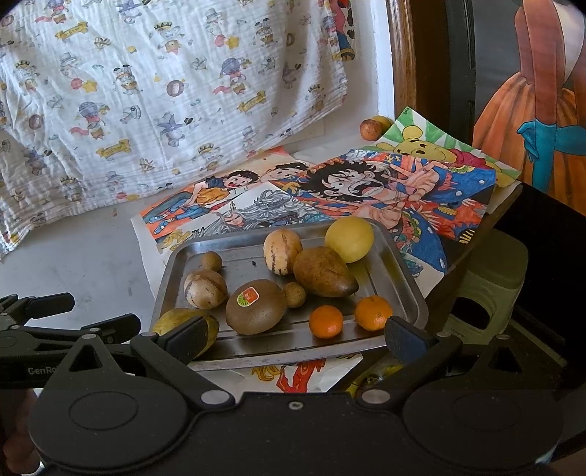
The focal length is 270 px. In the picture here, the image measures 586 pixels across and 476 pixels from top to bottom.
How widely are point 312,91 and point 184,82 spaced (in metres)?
0.309

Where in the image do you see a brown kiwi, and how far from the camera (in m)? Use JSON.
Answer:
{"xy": [255, 307], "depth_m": 0.253}

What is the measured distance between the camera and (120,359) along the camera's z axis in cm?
7.2

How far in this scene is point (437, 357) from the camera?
0.071 metres

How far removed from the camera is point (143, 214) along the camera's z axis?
0.526 meters

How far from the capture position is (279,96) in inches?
22.54

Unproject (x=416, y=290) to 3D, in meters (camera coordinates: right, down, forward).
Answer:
(0.131, 0.041, 0.275)

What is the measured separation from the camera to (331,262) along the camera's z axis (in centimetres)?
28.4

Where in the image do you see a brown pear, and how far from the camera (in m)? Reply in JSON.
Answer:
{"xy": [324, 272], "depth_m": 0.281}

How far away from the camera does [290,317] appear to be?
0.944ft

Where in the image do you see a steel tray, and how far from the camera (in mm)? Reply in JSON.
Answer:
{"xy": [403, 271], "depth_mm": 298}

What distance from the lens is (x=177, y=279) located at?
346 millimetres

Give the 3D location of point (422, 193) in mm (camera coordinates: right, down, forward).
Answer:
(230, -107, 453)

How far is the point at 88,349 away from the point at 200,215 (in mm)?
443

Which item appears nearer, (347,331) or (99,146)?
(347,331)

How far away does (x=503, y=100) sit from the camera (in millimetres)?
551

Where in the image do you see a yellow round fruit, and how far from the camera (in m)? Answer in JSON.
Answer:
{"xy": [349, 239], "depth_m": 0.313}

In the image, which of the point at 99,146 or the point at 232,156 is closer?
the point at 99,146

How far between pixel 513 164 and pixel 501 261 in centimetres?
32.0

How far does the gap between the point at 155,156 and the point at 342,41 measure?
0.566 metres

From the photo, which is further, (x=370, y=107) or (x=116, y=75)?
(x=370, y=107)
